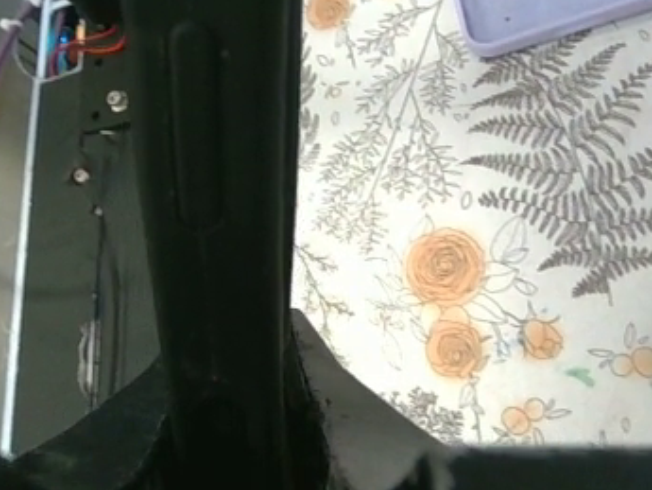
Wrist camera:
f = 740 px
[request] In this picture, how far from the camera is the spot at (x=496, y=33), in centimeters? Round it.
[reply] 40 centimeters
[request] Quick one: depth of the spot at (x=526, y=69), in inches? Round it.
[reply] 15 inches
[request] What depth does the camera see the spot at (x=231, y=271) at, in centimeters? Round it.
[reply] 6 centimeters
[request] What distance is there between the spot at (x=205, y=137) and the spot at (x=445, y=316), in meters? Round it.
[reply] 0.32 meters
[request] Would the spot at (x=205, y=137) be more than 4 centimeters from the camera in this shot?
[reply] yes
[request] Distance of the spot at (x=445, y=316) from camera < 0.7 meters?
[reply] yes
